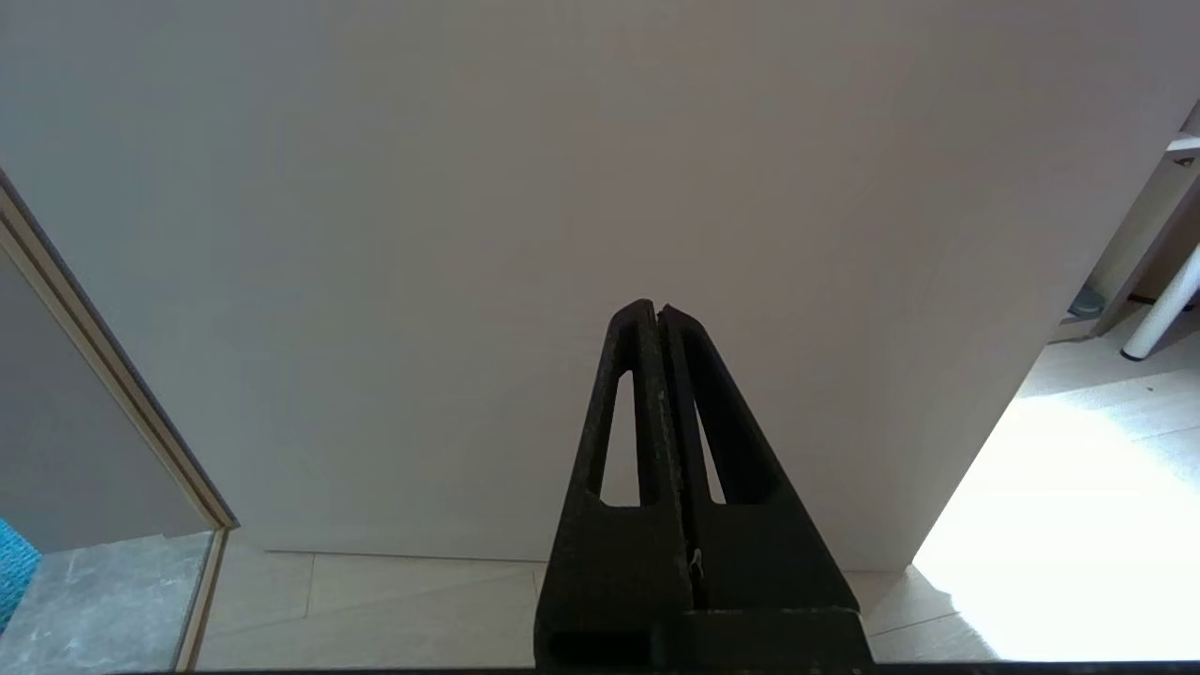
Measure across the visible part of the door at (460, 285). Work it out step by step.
Actual size ≈ 93.4 cm
Edge pixels: (83, 285), (1077, 285)
Size in the image = 1077 − 83 = 994 px
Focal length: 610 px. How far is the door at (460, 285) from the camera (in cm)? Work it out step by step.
Distance from the camera = focal length × actual size ÷ size in the image = 610 × 93.4 ÷ 994 = 57.3 cm
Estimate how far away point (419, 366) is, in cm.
63.4
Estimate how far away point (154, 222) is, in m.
0.533
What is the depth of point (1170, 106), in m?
0.445
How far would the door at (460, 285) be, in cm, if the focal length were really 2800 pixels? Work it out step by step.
Distance from the camera = focal length × actual size ÷ size in the image = 2800 × 93.4 ÷ 994 = 263.1 cm
